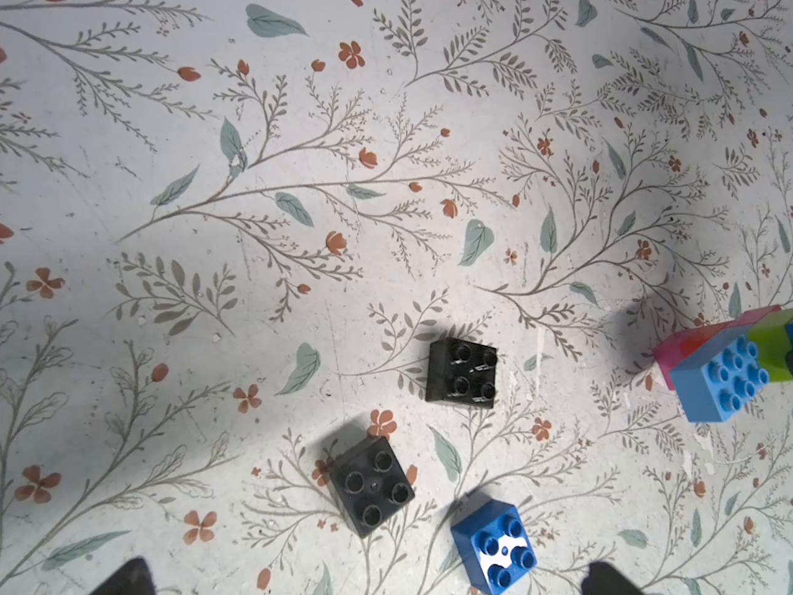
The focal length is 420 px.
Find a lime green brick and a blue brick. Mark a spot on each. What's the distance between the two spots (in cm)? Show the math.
Lime green brick: at (770, 335), depth ≈ 23.8 cm
Blue brick: at (493, 544), depth ≈ 20.6 cm
Difference across the image ≈ 19.4 cm
Depth difference = 23.8 - 20.6 = 3.2 cm
Distance = √(difference across the image² + depth difference²) = √(19.4² + 3.2²) = 19.7 cm
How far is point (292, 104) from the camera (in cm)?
22.5
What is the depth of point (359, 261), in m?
0.23
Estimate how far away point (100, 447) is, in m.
0.17
